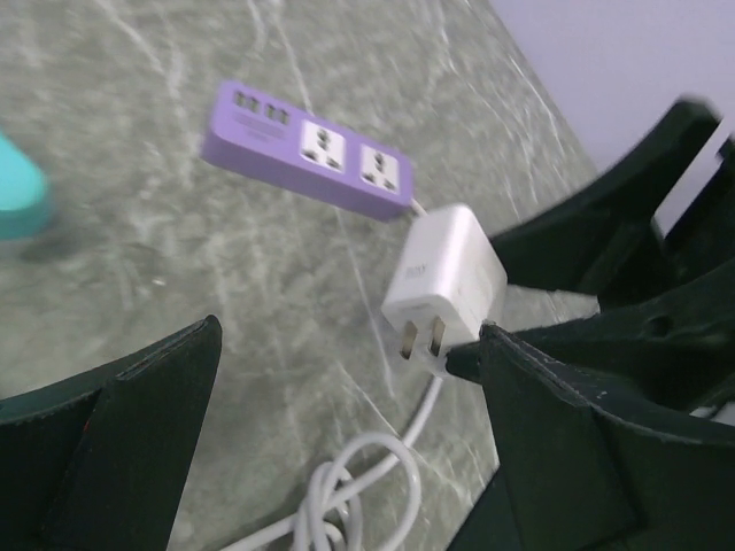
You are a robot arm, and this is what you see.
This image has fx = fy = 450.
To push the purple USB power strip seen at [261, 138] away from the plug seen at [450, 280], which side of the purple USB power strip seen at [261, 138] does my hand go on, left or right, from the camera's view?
right
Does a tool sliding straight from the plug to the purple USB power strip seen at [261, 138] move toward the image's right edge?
no
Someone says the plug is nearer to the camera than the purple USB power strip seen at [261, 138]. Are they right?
yes
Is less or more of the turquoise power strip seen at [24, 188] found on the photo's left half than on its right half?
more
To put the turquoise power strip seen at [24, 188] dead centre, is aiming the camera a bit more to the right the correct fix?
no
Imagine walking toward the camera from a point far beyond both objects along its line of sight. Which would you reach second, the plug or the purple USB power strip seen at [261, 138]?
the plug
